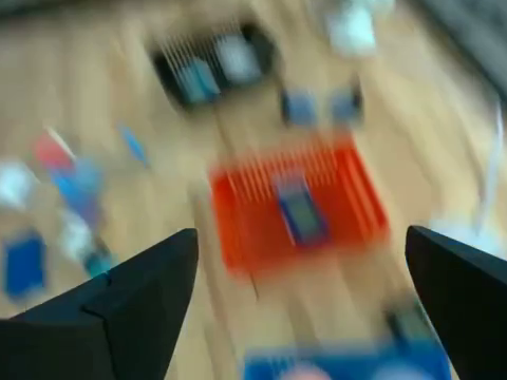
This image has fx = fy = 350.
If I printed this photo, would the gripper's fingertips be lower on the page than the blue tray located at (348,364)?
No.

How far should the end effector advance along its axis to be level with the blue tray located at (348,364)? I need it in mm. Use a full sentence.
Ignoring sideways offset, the blue tray located at (348,364) is ahead of the fingertips along the approach axis by 129 mm.

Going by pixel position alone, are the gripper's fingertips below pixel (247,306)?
No.

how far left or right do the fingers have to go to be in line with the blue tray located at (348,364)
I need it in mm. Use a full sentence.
The lateral move that lines the hand up with the blue tray located at (348,364) is 51 mm right.

